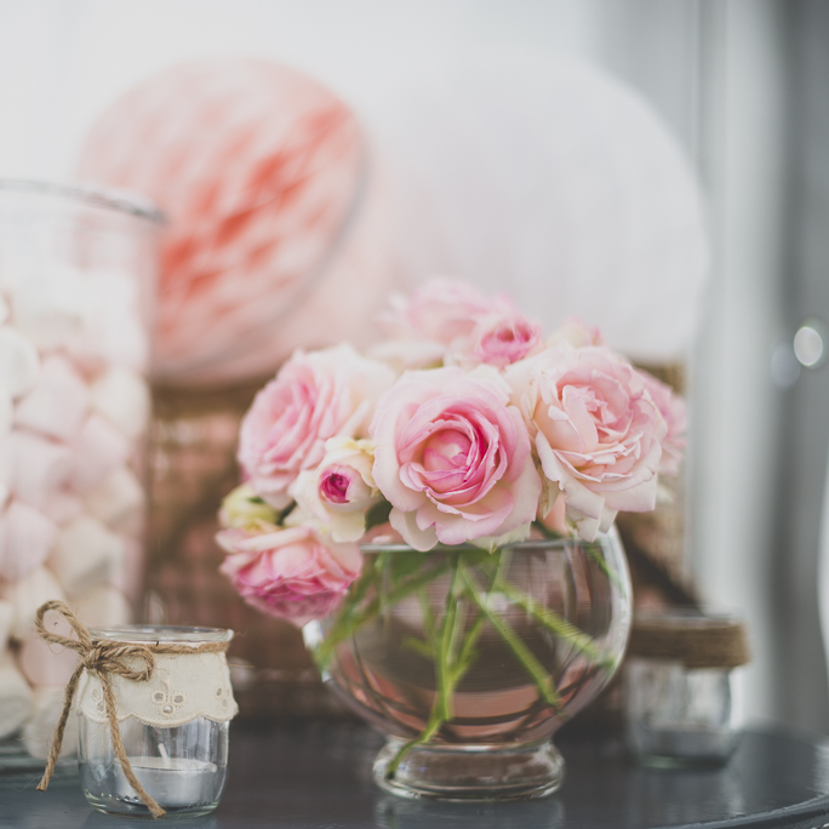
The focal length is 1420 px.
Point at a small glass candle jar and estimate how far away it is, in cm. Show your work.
Pixel: (160, 726)
Edge pixels: (131, 816), (188, 629)
Apparent size = √((188 − 131)² + (816 − 629)²) = 195 px
Real size ≈ 7.6 cm
Depth = focal length × real size / apparent size = 1420 × 7.6 / 195 = 55.3 cm
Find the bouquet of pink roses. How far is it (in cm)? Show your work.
Pixel: (438, 447)
Edge pixels: (222, 510), (668, 387)
Apparent size = √((668 − 222)² + (510 − 387)²) = 463 px
Real size ≈ 18.6 cm
Depth = focal length × real size / apparent size = 1420 × 18.6 / 463 = 57.0 cm
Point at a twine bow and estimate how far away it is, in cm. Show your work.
Pixel: (103, 669)
Edge pixels: (63, 602), (153, 816)
Apparent size = √((153 − 63)² + (816 − 602)²) = 232 px
Real size ≈ 9.1 cm
Depth = focal length × real size / apparent size = 1420 × 9.1 / 232 = 55.7 cm
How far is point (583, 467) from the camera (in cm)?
55.2
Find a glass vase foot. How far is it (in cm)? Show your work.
Pixel: (469, 771)
Edge pixels: (372, 771), (561, 771)
Apparent size = 561 − 372 = 189 px
Real size ≈ 8.1 cm
Depth = focal length × real size / apparent size = 1420 × 8.1 / 189 = 60.9 cm
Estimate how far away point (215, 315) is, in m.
0.777
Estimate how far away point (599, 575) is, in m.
0.614
